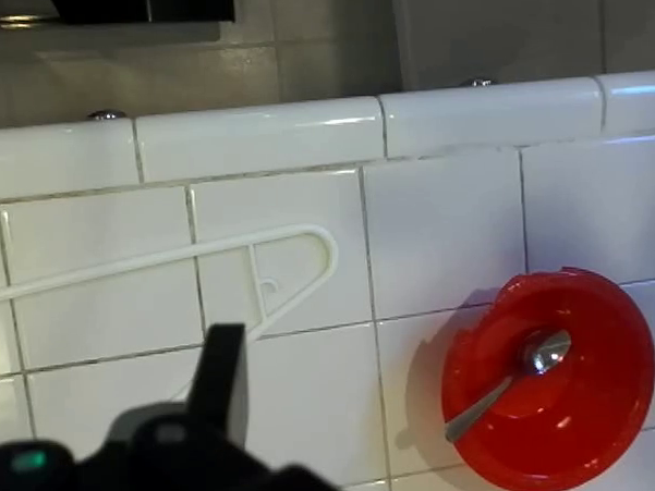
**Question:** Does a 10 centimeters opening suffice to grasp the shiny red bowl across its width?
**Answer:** No.

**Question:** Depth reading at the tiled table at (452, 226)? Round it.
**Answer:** The camera is 52 centimeters from the tiled table.

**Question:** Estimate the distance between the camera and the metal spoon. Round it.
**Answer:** The metal spoon sits about 54 centimeters away.

